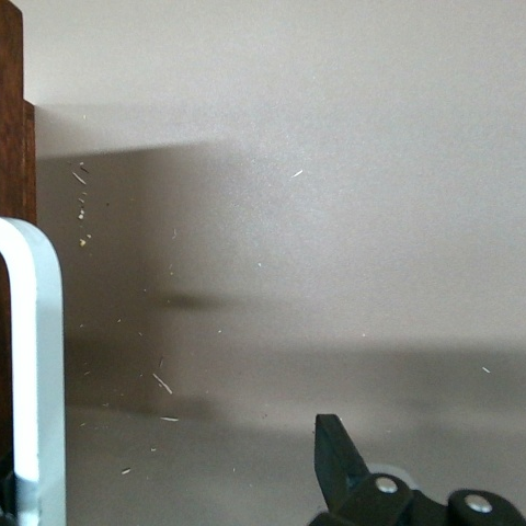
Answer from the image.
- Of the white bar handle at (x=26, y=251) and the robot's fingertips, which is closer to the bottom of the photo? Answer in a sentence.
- The robot's fingertips are closer to the bottom edge than the white bar handle at (x=26, y=251).
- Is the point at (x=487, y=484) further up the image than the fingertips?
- No.
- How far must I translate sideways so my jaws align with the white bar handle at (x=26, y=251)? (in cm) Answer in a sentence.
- The sideways correction needed to align the end effector with the white bar handle at (x=26, y=251) is 3.9 centimetres to the left.
